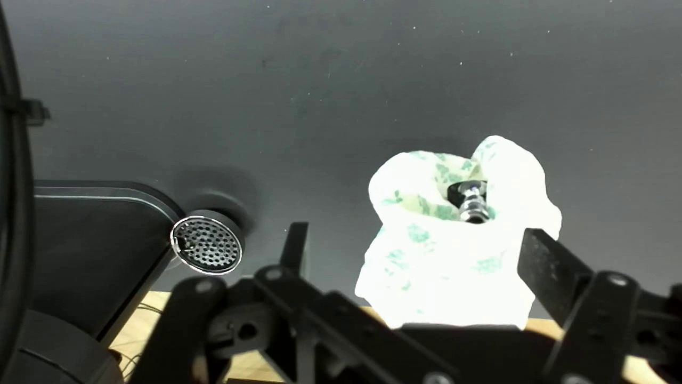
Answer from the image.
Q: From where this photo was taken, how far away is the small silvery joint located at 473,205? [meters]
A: Looking through the camera, the small silvery joint located at 473,205 is about 0.216 m away.
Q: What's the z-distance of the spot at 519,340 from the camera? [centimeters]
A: The spot at 519,340 appears at a camera distance of 9.3 cm.
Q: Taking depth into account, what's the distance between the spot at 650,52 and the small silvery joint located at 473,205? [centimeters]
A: A string stretched from the spot at 650,52 to the small silvery joint located at 473,205 would measure 28.8 cm.
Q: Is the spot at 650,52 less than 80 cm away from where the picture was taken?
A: Yes
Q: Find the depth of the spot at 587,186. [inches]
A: The camera is separated from the spot at 587,186 by 17.1 in.
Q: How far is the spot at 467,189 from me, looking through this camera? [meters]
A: The z-distance from the camera to the spot at 467,189 is 0.236 m.
